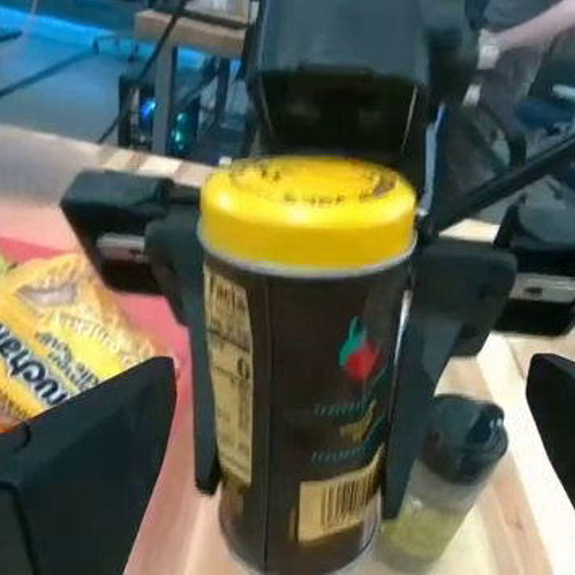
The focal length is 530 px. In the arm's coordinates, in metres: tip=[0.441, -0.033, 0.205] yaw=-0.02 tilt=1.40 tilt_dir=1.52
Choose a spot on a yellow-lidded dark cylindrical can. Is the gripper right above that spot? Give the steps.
Yellow-lidded dark cylindrical can: at (306, 357)
Going straight down, the gripper lands at: (317, 522)
Error right in the picture ≈ -0.011 m
Error up in the picture ≈ 0.007 m
Picture right, in the arm's axes = (cos(yaw), sin(yaw)) = (cos(-0.02), sin(-0.02)) = (1.000, -0.020)
Picture up, in the arm's axes = (-sin(yaw), cos(yaw)) = (0.020, 1.000)
Move = error right × picture right + error up × picture up = -0.011 × (1.000, -0.020) + 0.007 × (0.020, 1.000) = (-0.011, 0.007) m
New position = tip + move = (0.441, -0.033) + (-0.011, 0.007) = (0.430, -0.026) m
Distance to move = √((-0.011)² + 0.007²) = 0.013 m
Lined up (within 0.02 m)? 0.013 < 0.02, so yes
